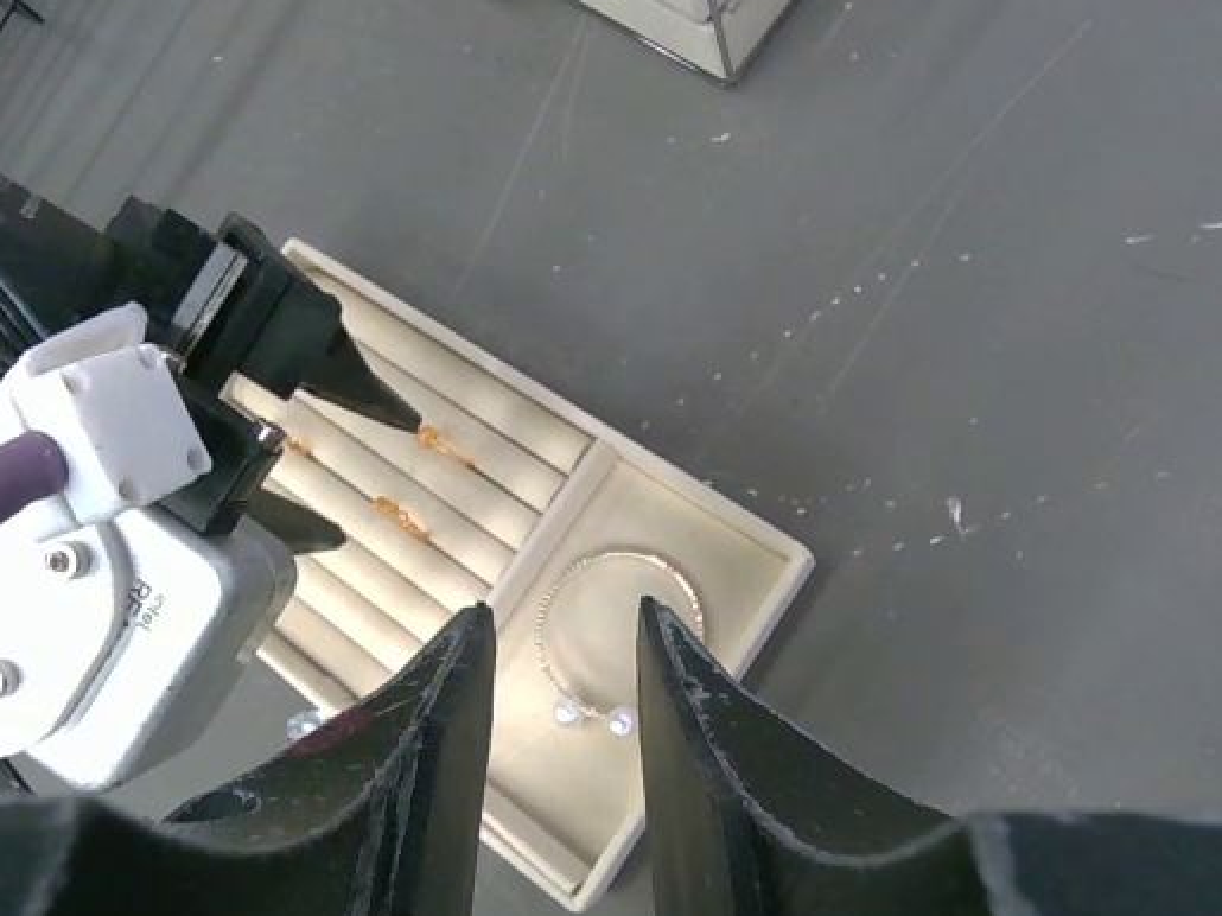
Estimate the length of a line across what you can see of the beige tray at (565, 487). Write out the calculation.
True span ≈ 12.2 cm
Edge pixels: (372, 690), (555, 396)
Span in pixels = √((555 − 372)² + (690 − 396)²) = 346 px
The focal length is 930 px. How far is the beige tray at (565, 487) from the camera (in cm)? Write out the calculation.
Depth = focal length × true span ÷ span in pixels = 930 × 12.2 ÷ 346 = 32.8 cm
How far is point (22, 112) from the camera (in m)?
0.45
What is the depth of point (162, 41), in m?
0.43
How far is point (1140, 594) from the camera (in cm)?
28.0
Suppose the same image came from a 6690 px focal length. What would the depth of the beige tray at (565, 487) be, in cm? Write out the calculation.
Depth = focal length × true span ÷ span in pixels = 6690 × 12.2 ÷ 346 = 235.9 cm
